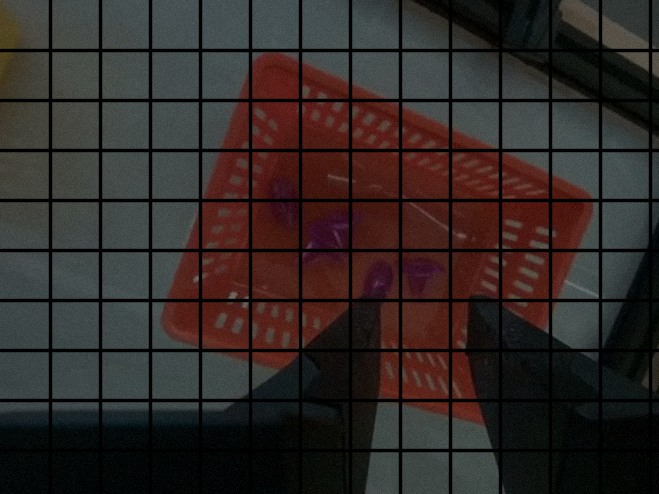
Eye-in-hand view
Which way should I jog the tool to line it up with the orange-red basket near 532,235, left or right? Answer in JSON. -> {"estimate": "right"}
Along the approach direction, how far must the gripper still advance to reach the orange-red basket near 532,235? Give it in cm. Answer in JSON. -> {"estimate_cm": 11.1}
